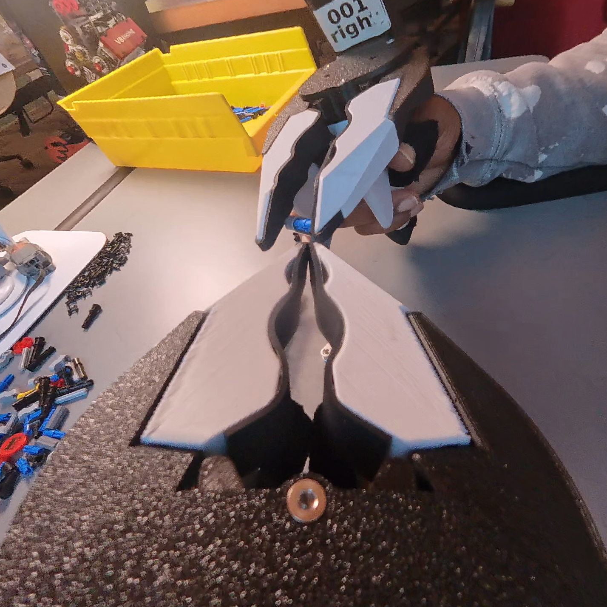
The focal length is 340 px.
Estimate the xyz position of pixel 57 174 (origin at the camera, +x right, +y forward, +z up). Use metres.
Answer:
(-0.402, 0.562, 0.214)

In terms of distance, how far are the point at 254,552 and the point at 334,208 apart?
0.114 metres

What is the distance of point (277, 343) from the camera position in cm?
8.8

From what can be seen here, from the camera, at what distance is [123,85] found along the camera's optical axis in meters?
0.522

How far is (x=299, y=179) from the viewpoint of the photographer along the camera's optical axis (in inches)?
6.85

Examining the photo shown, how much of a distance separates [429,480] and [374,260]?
24.9cm

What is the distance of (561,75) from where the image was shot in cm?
24.6

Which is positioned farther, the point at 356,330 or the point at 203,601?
the point at 356,330

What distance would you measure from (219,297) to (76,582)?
268mm

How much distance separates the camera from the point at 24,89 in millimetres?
1535

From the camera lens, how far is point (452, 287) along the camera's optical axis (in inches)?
10.23

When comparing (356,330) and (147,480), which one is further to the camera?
(356,330)

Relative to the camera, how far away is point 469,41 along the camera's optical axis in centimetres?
52.6

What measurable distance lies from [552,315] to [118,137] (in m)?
0.543

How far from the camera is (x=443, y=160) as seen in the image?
240 millimetres

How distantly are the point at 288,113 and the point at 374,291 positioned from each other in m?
0.159

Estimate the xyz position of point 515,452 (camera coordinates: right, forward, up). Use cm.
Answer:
(3.9, 6.3, -2.7)

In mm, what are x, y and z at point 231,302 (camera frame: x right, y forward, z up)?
(-21, 102, 1)

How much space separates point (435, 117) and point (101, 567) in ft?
0.843

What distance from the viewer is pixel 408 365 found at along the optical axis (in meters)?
0.081
